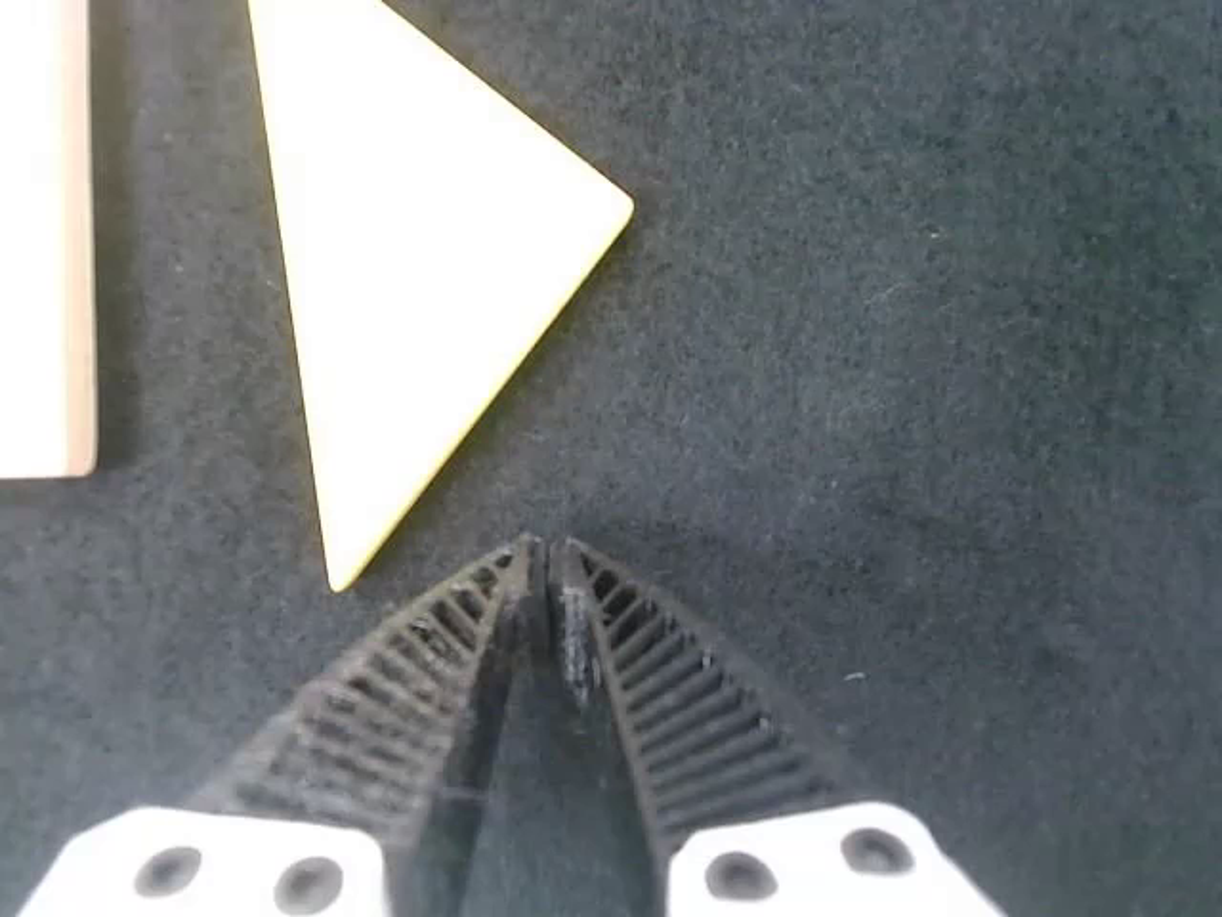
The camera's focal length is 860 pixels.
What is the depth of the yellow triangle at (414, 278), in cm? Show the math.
Real size: about 5.4 cm
Edges: (290, 296), (603, 252)
Apparent size = sqrt((603 - 290)^2 + (296 - 252)^2) = 316 px
Depth = focal length * real size / apparent size = 860 * 5.4 / 316 = 14.7 cm
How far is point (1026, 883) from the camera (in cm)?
16.0
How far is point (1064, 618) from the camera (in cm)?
15.8
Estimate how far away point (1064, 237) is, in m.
0.156
